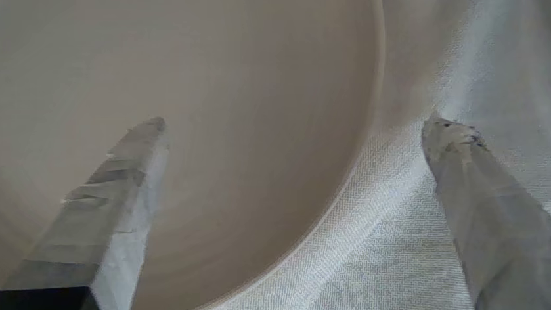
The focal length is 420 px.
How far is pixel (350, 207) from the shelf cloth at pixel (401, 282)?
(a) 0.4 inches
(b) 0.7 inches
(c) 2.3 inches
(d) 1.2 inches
d
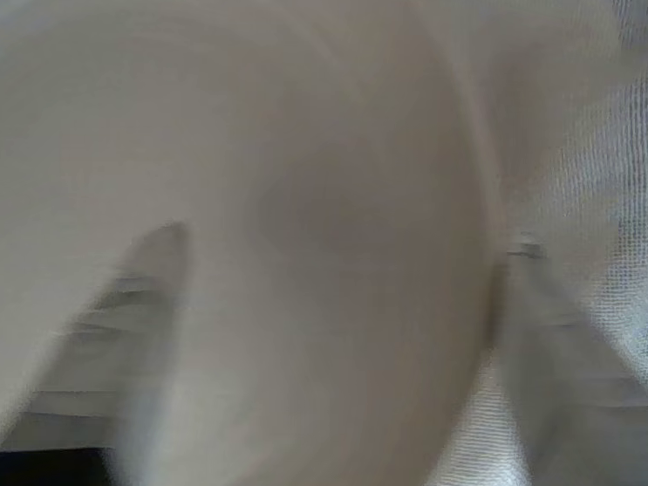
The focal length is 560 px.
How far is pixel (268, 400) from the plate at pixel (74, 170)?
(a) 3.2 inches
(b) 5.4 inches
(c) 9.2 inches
a
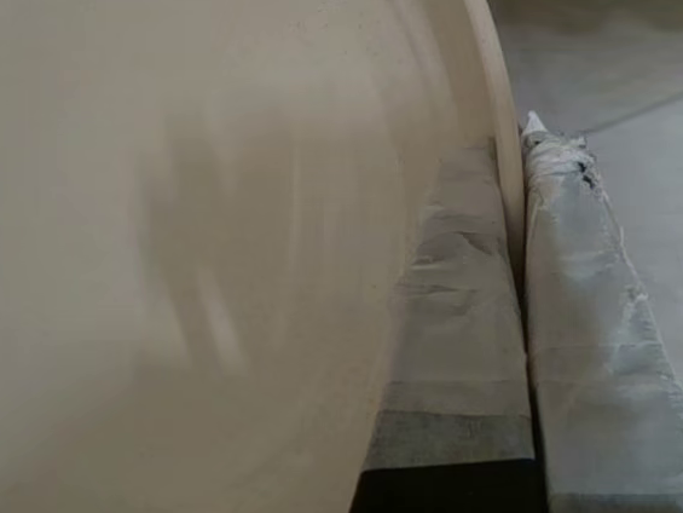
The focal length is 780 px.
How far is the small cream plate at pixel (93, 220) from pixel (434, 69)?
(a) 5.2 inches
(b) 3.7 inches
b
